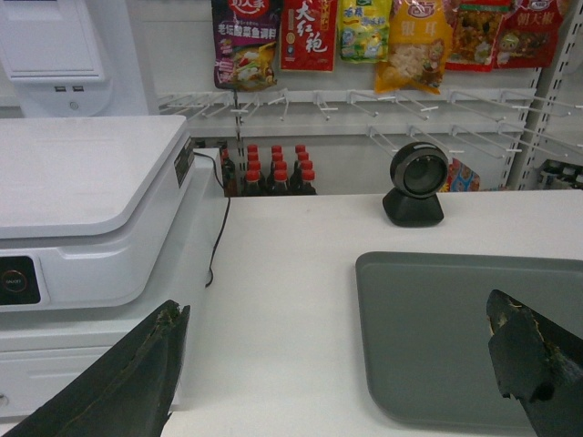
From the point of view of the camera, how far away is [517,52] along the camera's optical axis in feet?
3.261

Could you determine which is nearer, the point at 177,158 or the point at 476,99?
the point at 177,158

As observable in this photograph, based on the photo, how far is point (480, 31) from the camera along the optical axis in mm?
965

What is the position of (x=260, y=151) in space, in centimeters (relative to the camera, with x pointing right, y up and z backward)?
(-12.2, 22.4, -109.9)

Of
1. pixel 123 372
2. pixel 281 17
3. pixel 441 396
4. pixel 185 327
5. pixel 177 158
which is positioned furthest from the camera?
pixel 281 17

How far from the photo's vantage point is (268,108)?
3.453 feet

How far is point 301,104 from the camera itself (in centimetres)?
105.3

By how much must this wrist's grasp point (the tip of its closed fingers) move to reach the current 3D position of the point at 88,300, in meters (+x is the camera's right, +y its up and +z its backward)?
(-0.162, -0.032, -0.163)

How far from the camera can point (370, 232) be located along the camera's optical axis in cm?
60.1

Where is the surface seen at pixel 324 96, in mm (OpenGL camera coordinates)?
(67, 367, -1040)

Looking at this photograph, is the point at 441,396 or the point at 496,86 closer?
the point at 441,396

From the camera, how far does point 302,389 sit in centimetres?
35.4

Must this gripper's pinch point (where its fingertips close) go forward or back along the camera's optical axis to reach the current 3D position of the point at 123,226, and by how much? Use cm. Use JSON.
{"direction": "forward", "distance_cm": 16.7}

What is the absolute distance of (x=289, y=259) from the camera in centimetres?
53.7

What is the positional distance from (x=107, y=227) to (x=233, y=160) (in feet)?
2.925

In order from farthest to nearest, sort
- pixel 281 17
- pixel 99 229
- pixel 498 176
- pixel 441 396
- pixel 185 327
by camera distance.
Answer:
1. pixel 498 176
2. pixel 281 17
3. pixel 441 396
4. pixel 99 229
5. pixel 185 327

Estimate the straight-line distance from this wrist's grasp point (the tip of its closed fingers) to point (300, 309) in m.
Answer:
0.358

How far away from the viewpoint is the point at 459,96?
1.069 metres

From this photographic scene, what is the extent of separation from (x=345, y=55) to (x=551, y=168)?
0.755m

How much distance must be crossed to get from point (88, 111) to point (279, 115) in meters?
0.607

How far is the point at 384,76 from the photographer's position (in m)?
1.009

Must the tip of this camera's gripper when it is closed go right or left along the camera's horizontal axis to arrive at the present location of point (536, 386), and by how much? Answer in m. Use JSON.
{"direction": "right", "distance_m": 0.045}

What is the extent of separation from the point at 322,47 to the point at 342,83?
119 millimetres

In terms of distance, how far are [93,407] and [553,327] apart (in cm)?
9.6

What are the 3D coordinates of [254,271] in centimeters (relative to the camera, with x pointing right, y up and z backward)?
(-6.5, -6.4, -51.2)

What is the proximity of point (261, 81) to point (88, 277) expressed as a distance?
82.4cm
